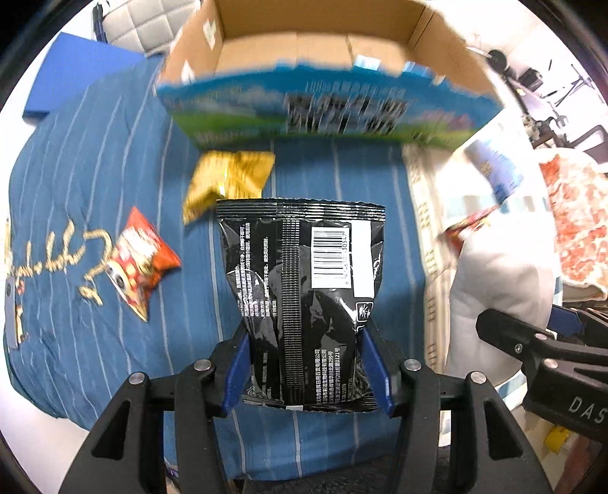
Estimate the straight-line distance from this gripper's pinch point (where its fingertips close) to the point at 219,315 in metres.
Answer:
0.11

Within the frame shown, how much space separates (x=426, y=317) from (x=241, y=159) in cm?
24.4

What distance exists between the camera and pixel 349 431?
189 mm

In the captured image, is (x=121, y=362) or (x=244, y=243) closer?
(x=244, y=243)

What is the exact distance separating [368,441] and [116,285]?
0.32m

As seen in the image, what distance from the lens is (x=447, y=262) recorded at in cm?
21.4

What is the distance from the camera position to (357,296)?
95mm

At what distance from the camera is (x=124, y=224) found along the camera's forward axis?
0.20m

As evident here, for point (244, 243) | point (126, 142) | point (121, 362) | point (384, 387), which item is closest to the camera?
point (384, 387)

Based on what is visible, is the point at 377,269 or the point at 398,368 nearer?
the point at 398,368

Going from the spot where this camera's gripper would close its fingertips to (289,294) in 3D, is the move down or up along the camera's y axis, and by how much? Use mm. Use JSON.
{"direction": "up", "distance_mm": 20}

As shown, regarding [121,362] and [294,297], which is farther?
[121,362]

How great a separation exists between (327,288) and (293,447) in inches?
8.15

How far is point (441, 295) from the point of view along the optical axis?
211mm

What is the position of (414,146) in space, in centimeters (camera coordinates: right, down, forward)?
(12.7, -13.0, 22.8)

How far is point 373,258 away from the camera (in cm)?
9.6

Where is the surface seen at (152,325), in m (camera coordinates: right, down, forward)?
(-0.156, 0.068, 0.194)

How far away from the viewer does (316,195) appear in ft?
0.70

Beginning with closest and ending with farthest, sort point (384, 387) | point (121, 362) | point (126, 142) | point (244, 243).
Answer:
point (384, 387) < point (244, 243) < point (121, 362) < point (126, 142)

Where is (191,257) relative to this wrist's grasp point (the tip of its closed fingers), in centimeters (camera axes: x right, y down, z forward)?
(-10.8, -3.5, 7.4)

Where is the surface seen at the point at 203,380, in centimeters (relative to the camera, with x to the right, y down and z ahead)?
(-3.3, 4.0, 6.4)

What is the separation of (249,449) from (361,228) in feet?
0.81

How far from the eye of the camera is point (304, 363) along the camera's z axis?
9.4 centimetres

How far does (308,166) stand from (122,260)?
217 mm

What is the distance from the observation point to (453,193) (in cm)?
22.1

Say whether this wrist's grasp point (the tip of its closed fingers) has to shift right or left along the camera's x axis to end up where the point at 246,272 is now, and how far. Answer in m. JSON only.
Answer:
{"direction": "left", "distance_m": 0.024}
